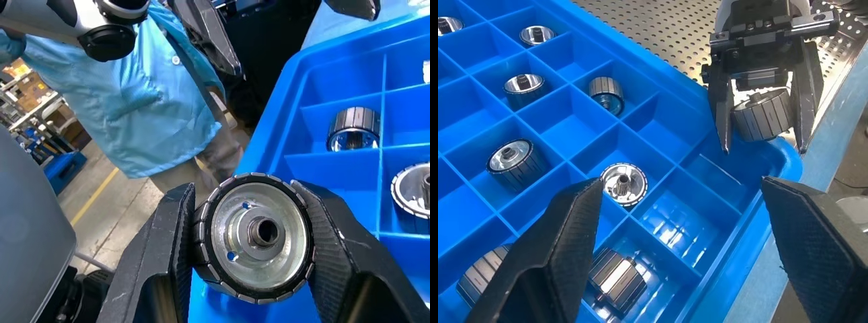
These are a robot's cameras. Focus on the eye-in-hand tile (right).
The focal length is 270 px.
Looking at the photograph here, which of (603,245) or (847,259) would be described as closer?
(847,259)

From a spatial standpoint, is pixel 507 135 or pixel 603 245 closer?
pixel 603 245

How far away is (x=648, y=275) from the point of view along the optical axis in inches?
7.16

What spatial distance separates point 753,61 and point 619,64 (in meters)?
0.122

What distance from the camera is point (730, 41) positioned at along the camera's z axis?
18.7 centimetres

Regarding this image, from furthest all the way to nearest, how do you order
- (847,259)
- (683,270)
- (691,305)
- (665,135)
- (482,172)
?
(665,135) → (482,172) → (683,270) → (691,305) → (847,259)

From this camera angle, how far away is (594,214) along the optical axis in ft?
0.302

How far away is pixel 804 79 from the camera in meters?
0.164

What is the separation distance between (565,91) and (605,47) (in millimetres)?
62

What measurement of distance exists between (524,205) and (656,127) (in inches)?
5.18

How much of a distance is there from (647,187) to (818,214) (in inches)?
6.09

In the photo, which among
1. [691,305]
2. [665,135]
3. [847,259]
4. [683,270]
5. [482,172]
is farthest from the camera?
[665,135]

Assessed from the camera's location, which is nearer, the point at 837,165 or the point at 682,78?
the point at 682,78

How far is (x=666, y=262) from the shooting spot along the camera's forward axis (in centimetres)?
17.2

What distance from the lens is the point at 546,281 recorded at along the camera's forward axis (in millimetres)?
59

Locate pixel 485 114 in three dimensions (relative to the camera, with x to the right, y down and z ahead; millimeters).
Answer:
(-147, -43, 228)

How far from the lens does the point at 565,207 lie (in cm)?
7.4

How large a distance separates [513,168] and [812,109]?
197 millimetres

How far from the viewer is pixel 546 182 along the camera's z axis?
18.0cm

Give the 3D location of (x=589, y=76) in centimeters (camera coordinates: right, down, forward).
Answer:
(-5.8, -7.9, 24.0)

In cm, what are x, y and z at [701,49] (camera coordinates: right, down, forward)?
(6.7, -16.0, 36.8)

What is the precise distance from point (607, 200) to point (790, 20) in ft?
0.548

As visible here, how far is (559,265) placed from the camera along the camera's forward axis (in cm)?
6.3
